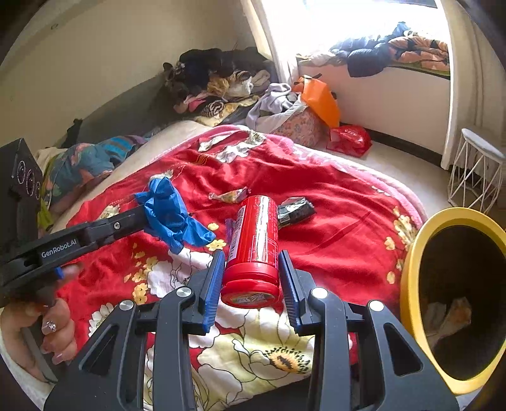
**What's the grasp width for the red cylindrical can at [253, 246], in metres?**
~0.032 m

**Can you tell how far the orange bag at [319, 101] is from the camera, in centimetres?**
~122.3 cm

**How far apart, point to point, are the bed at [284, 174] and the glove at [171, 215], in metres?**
~0.249 m

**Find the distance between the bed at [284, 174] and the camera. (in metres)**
~0.345 m

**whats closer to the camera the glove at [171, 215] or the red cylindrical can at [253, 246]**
The red cylindrical can

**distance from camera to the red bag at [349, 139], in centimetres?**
~122.9 cm

